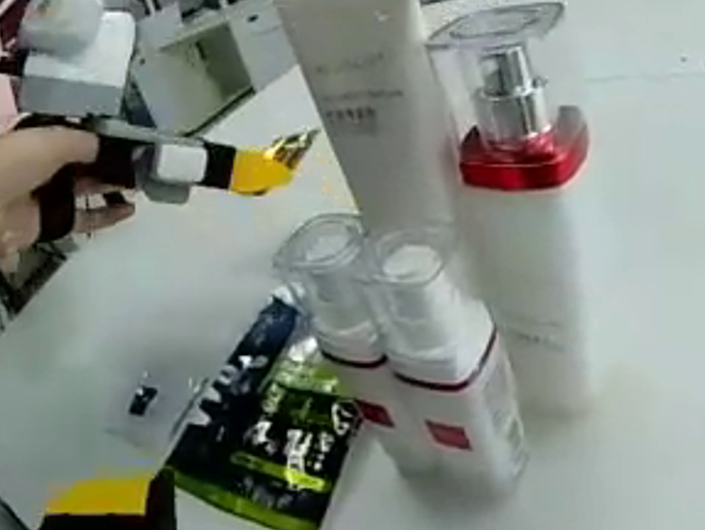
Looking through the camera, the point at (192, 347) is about 36.1 cm away.
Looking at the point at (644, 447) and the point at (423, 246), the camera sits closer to the point at (423, 246).
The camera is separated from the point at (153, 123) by 373.2 cm.
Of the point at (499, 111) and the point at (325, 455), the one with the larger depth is the point at (325, 455).
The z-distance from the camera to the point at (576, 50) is 56.0 cm.
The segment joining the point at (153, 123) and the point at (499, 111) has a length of 406.3 cm.
